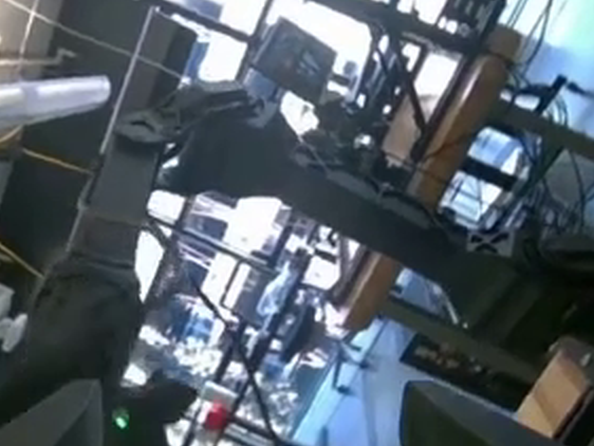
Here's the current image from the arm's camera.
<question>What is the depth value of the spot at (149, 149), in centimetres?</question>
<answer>48.1 centimetres</answer>
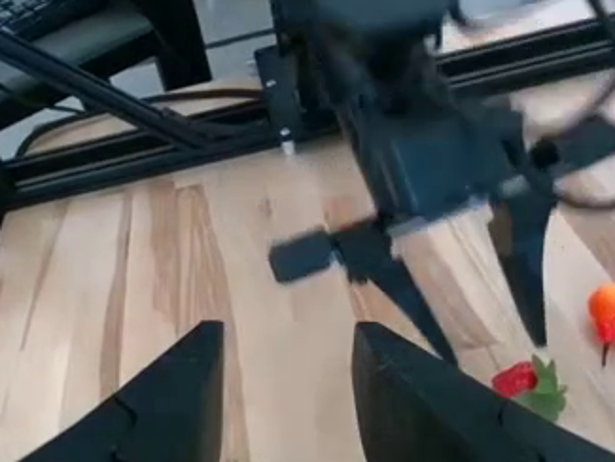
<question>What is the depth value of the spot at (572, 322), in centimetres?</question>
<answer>42.3 centimetres</answer>
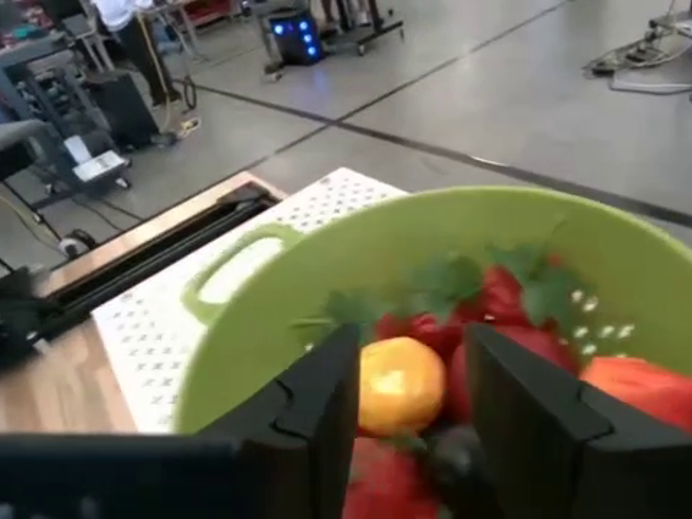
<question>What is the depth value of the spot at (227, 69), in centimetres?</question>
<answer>519.1 centimetres</answer>
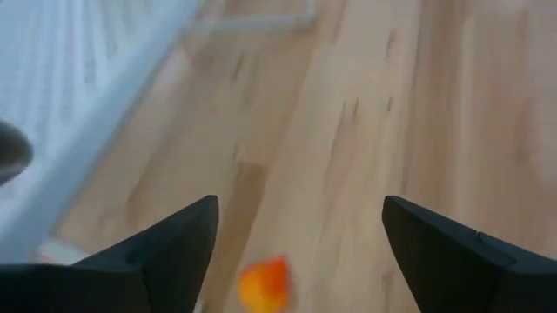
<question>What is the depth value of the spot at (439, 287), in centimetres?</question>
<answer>7.6 centimetres</answer>
